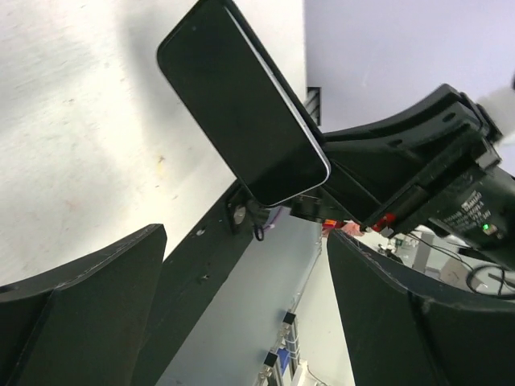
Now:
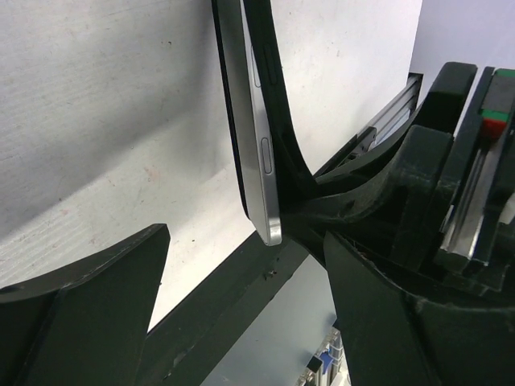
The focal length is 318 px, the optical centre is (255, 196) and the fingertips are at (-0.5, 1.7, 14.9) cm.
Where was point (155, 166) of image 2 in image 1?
[75, 198]
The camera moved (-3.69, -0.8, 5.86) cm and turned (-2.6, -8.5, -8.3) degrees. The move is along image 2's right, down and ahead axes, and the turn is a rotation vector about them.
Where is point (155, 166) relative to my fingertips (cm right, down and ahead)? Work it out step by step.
Match in image 1: (75, 198)
Lens distortion: small, but the shift is too small to rely on once the turn is undone
Depth by eye ≈ 20.2 cm
Right of the camera = (x - centre x) · depth / focal length = (155 - 255) · 20.2 / 318 = -6.4 cm
Down from the camera = (y - centre y) · depth / focal length = (166 - 196) · 20.2 / 318 = -1.9 cm
From the fingertips = (right, down, depth) - fingertips = (-6.4, -1.9, 20.2) - (-0.5, 1.7, 14.9) = (-5.9, -3.6, 5.3) cm
Between the fingers? no
